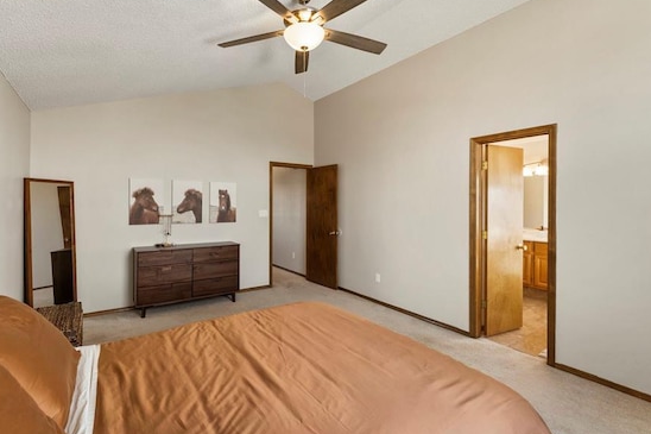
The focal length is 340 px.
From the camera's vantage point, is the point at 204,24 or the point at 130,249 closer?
the point at 204,24

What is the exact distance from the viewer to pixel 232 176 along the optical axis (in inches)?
199

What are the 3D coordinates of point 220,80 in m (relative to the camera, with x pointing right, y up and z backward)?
(-1.32, 1.71, -4.13)

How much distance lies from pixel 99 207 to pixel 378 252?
3.64 meters

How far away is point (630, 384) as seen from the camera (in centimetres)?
268

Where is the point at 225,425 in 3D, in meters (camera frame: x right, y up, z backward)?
(-0.35, -0.71, -1.17)

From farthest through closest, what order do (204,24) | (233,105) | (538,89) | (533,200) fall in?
1. (533,200)
2. (233,105)
3. (538,89)
4. (204,24)

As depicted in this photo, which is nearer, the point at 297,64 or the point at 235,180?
the point at 297,64

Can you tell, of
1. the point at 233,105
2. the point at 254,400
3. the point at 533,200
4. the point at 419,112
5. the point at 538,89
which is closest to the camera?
the point at 254,400

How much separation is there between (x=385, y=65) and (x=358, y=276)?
116 inches

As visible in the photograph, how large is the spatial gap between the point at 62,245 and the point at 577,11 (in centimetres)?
536

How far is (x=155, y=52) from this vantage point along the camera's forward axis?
2.73 meters

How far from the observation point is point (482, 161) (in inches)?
143

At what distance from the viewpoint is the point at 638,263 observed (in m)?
2.63

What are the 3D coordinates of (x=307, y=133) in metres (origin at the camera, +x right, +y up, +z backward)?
(-0.33, 1.45, -5.86)

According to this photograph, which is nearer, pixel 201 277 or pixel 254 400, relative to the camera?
pixel 254 400

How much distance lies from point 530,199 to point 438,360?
5.54m

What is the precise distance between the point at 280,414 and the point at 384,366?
565 mm

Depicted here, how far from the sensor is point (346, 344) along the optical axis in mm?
1849

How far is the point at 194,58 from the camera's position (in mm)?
3107

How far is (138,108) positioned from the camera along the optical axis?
13.9 ft

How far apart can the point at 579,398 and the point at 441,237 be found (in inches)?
71.1

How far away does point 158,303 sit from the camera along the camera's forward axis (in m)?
4.15
